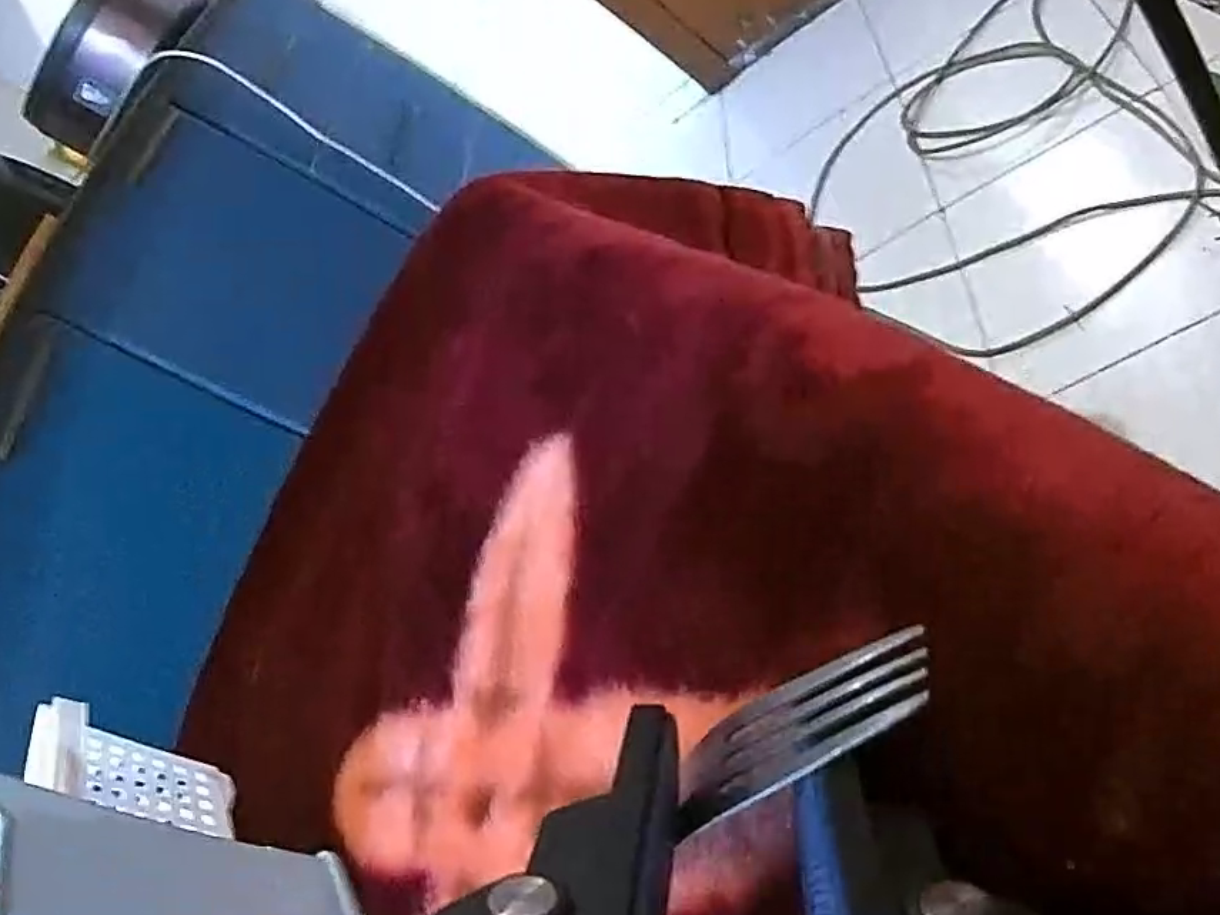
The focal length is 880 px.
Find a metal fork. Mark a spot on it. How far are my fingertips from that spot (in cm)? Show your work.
Where the fingertips would meet: pixel (737, 756), depth: about 12.9 cm
Metal fork: pixel (858, 695), depth: about 11.3 cm
Ahead = object depth - fingertip depth = 11.3 - 12.9 = -1.6 cm
Right of the fingertips: about 1.6 cm
Down from the fingertips: about -1.3 cm
Total distance = sqrt(ahead^2 + right^2 + down^2) = sqrt((-1.6)^2 + 1.6^2 + (-1.3)^2) = 2.6 cm
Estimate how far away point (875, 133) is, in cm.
107.7
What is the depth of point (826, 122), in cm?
116.3
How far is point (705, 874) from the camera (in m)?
0.13
